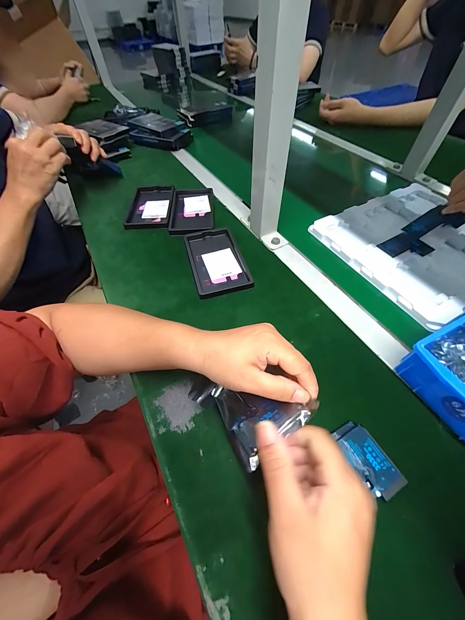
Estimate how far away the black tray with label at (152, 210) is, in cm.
52.3
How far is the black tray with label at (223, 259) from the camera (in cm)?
41.8
